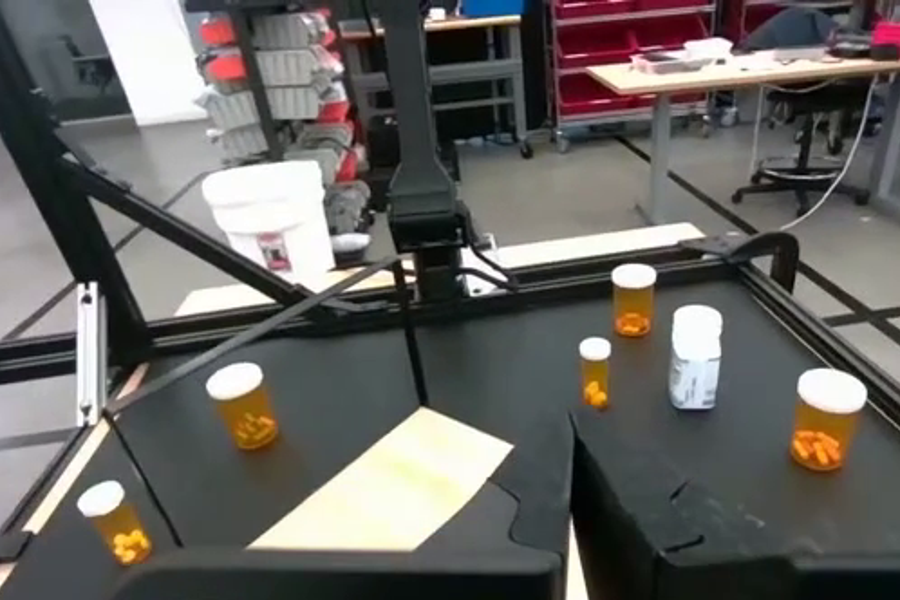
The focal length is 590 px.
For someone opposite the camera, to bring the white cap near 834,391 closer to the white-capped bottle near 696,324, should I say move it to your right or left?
right

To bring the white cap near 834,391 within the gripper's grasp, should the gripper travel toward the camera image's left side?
no

